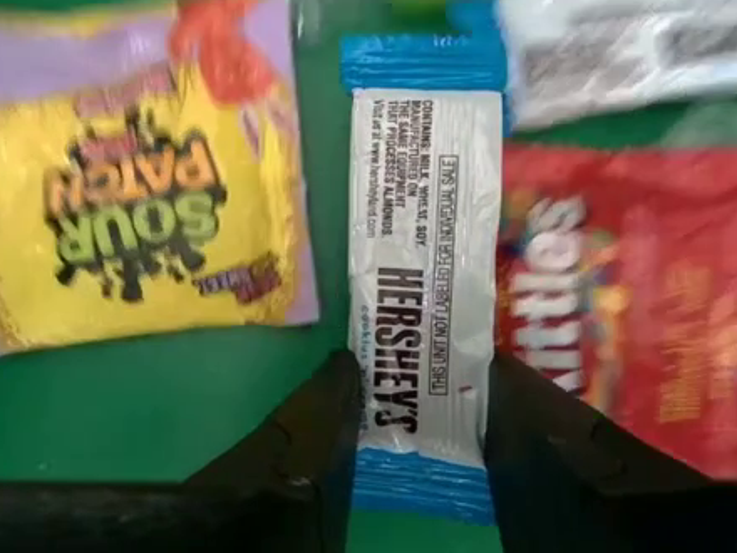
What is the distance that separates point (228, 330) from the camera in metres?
0.124

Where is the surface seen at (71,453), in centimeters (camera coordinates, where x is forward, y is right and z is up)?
(11.9, -6.8, -4.0)

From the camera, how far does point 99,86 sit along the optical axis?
0.399ft

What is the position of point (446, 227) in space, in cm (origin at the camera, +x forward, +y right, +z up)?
(10.2, 1.4, 0.9)

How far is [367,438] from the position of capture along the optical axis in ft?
0.328

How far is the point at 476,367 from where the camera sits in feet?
0.321

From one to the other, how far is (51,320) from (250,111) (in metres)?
0.064

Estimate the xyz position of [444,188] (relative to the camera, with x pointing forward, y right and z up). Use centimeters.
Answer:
(10.3, 1.4, 1.6)

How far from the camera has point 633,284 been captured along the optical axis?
0.118m

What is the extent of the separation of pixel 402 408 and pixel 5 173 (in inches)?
4.01

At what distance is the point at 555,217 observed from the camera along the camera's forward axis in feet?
0.398

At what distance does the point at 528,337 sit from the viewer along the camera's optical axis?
0.388 feet

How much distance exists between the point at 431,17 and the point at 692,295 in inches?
3.38

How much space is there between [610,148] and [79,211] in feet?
0.397

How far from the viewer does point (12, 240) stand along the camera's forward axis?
0.381ft

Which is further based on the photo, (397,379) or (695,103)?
(695,103)

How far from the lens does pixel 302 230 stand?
122 mm

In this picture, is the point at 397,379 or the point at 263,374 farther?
the point at 263,374

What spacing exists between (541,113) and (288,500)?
0.106m

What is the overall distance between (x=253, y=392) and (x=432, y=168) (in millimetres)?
64
